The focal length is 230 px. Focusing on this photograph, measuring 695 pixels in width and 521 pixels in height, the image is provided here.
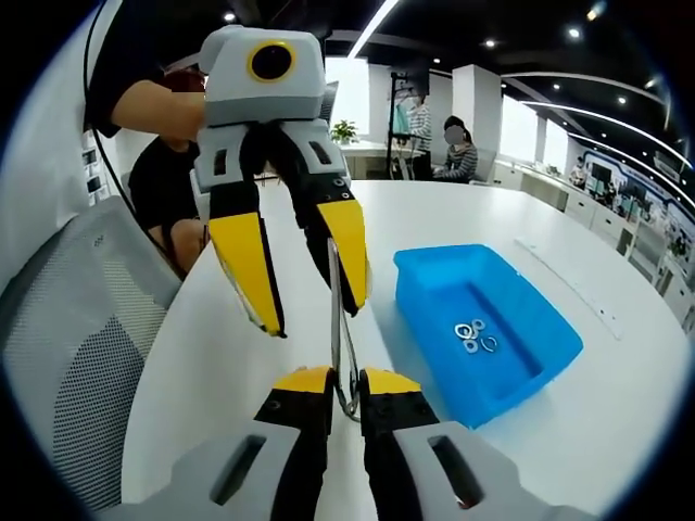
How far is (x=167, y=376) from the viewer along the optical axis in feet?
0.451

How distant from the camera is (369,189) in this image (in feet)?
1.982

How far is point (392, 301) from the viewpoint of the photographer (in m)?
0.234

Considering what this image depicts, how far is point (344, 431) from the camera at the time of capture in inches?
4.82

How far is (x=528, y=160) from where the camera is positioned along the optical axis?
12.251 ft

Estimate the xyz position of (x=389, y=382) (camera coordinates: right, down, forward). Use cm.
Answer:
(1.7, 5.1, 8.8)

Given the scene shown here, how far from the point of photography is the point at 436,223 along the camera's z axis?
0.415 metres

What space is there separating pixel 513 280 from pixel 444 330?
0.116 metres

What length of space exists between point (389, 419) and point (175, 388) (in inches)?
7.11

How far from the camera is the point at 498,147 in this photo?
316.5 cm

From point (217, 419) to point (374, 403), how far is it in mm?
129

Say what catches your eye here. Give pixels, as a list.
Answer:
- tweezers [335,287]

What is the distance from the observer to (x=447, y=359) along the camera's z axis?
135 mm

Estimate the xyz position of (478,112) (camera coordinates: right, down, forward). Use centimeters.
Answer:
(220.0, -260.1, 278.8)

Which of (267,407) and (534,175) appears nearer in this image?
(267,407)

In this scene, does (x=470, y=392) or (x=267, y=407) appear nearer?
(x=267, y=407)

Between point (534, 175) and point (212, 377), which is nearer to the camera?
point (212, 377)

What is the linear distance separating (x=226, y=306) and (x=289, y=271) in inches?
3.51
